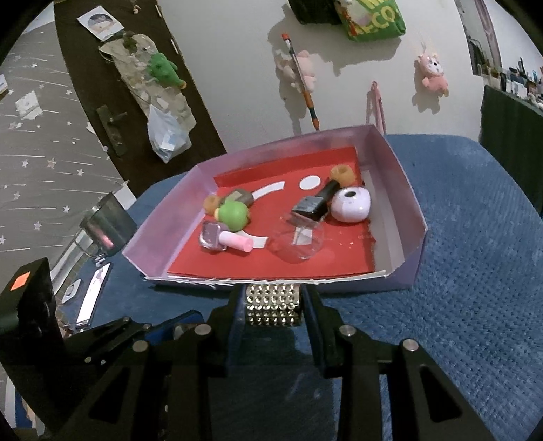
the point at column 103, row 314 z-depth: 25 cm.
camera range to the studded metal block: 11 cm.
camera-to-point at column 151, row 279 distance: 22 cm.
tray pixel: column 419, row 217
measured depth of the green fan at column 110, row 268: Not in this picture.
